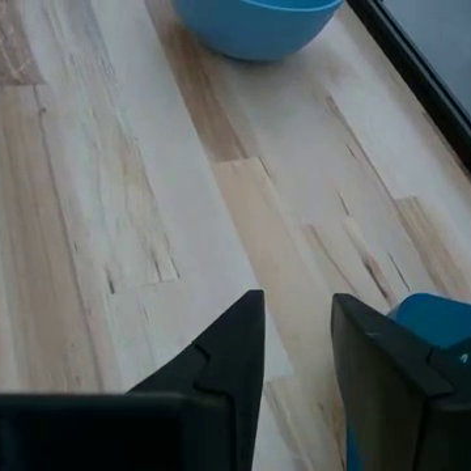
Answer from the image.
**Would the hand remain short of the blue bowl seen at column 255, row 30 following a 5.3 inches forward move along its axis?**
yes

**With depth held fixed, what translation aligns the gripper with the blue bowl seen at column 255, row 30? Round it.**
left 1 inch / up 3 inches

